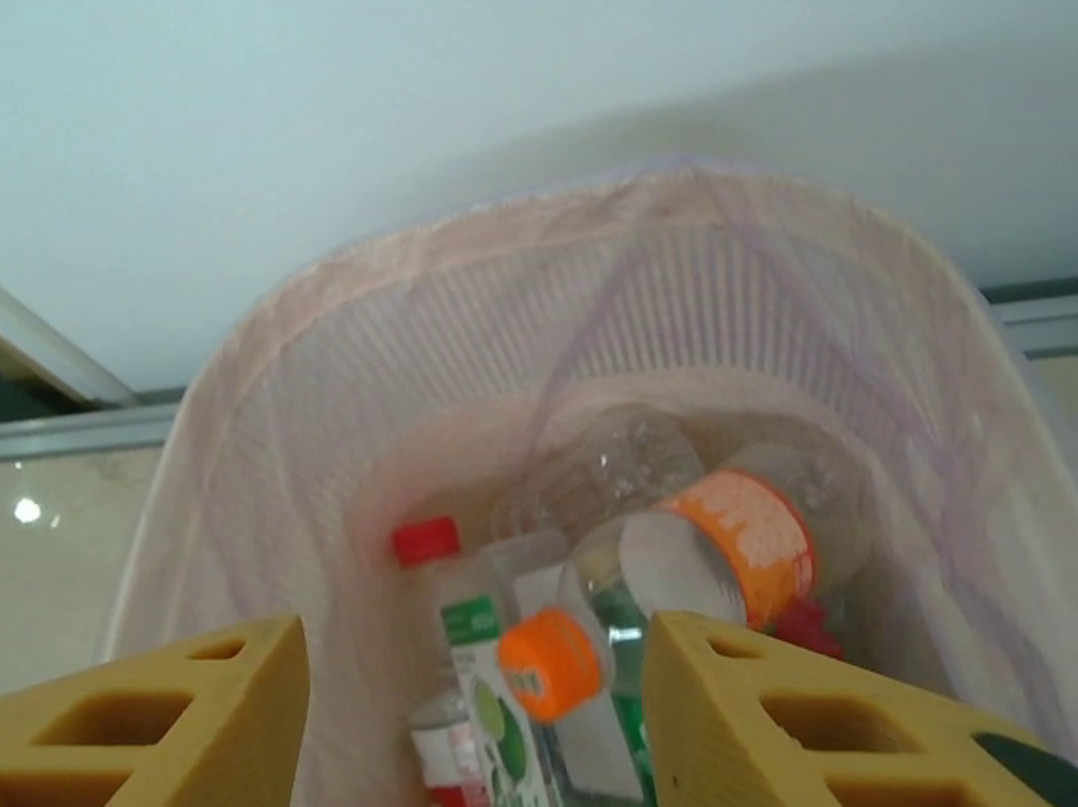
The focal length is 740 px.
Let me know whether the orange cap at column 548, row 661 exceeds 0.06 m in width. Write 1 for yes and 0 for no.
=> 0
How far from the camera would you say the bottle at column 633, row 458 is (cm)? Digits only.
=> 34
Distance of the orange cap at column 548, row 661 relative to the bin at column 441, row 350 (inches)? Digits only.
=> 5
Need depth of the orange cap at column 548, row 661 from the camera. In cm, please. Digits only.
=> 23
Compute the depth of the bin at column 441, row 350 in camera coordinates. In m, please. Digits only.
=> 0.31
